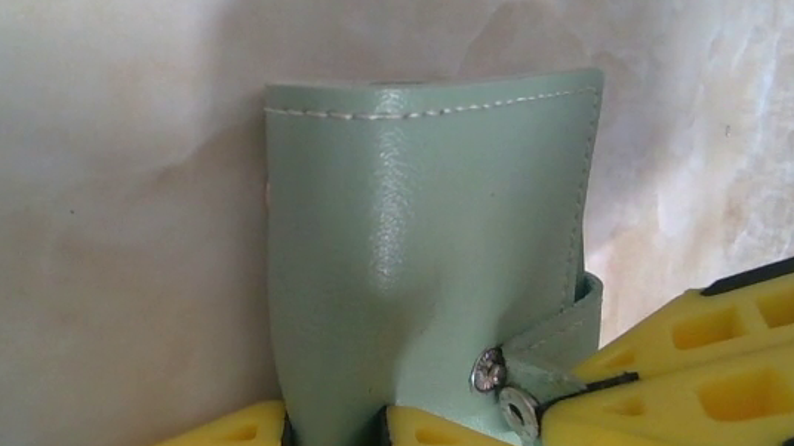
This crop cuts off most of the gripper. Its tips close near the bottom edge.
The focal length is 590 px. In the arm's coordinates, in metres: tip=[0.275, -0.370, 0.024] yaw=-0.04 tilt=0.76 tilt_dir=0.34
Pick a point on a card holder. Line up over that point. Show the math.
Card holder: pixel (433, 263)
Spot straight below the gripper: (338, 434)
Error right in the picture ≈ 0.009 m
Error up in the picture ≈ 0.029 m
Picture right, in the arm's axes = (cos(yaw), sin(yaw)) = (cos(-0.04), sin(-0.04)) = (0.999, -0.040)
Picture up, in the arm's axes = (-sin(yaw), cos(yaw)) = (0.040, 0.999)
Move = error right × picture right + error up × picture up = 0.009 × (0.999, -0.040) + 0.029 × (0.040, 0.999) = (0.010, 0.029) m
Goal = tip + move = (0.275, -0.370) + (0.010, 0.029) = (0.285, -0.341) m
Length of the move = √(0.010² + 0.029²) = 0.031 m
Lined up already (within 0.02 m)? 0.031 ≥ 0.02, so no
